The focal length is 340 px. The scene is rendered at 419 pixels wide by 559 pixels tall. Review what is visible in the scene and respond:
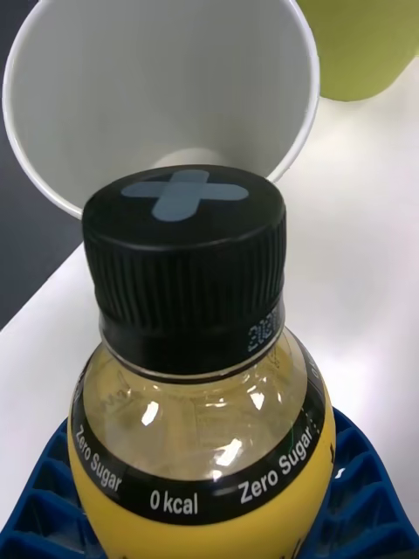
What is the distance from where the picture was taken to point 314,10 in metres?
0.355

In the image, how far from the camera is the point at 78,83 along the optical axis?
280 millimetres

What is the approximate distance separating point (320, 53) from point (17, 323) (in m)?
0.490

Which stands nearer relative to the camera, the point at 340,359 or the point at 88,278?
the point at 340,359

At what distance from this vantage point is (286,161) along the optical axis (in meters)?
0.204

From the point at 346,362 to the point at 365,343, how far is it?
33mm

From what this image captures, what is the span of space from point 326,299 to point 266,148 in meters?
0.190

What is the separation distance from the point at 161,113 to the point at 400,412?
0.433 metres

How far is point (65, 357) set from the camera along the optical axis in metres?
0.423

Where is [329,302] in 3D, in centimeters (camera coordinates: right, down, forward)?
(14.6, 2.6, 41.4)

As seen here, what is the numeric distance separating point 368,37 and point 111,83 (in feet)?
0.861

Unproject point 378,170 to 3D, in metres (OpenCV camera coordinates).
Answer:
(0.216, -0.141, 0.434)

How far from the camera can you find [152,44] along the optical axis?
0.297 metres

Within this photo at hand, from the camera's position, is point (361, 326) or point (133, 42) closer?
point (133, 42)

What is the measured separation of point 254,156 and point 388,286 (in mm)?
223

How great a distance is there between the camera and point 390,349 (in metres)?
0.402

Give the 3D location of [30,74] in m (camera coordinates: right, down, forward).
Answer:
(-0.126, -0.146, 0.239)

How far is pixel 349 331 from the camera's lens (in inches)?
16.05

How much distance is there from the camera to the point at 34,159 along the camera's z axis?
224 millimetres

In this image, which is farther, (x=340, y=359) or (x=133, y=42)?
(x=340, y=359)

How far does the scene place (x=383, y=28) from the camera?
1.079 feet

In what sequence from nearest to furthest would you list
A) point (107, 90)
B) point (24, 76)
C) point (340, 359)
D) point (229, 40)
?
point (24, 76) < point (229, 40) < point (107, 90) < point (340, 359)

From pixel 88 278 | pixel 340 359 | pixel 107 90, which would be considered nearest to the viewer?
pixel 107 90
